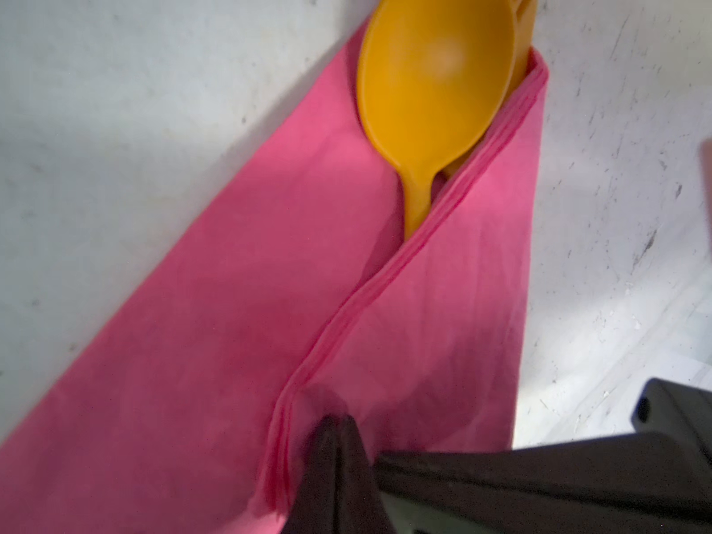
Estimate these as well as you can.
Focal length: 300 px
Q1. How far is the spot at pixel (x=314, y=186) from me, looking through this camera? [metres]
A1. around 0.08 metres

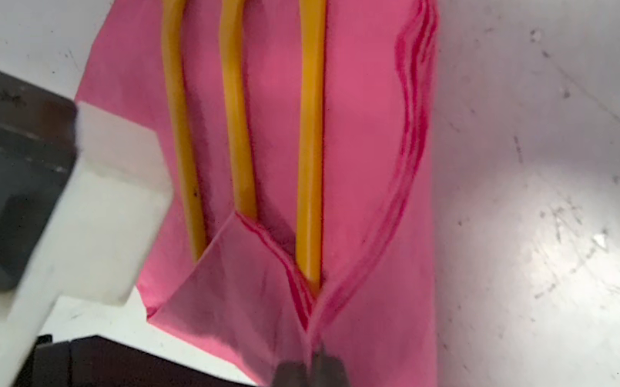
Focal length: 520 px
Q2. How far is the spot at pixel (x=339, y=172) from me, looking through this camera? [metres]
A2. around 0.16 metres

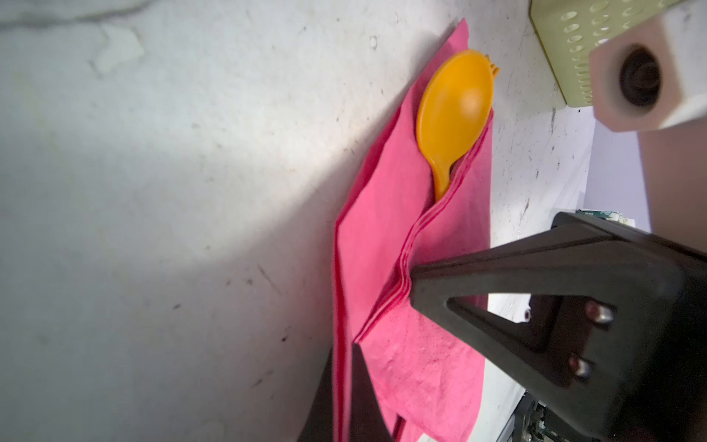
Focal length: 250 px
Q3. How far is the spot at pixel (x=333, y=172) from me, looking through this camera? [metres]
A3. around 0.09 metres

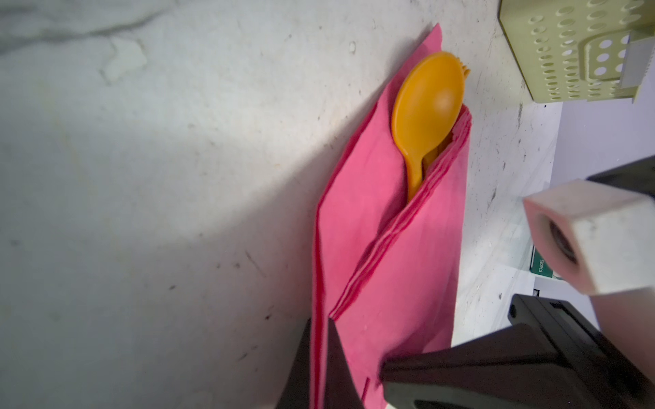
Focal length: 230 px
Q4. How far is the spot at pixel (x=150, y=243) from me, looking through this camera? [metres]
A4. around 0.06 metres

